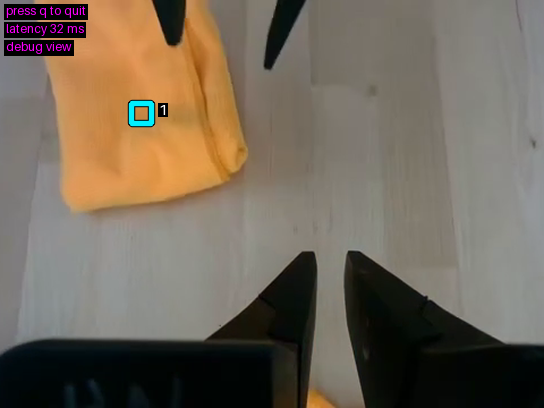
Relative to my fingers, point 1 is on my left.
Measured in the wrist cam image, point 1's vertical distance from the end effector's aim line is 32 mm up.
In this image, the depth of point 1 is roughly 232 mm.
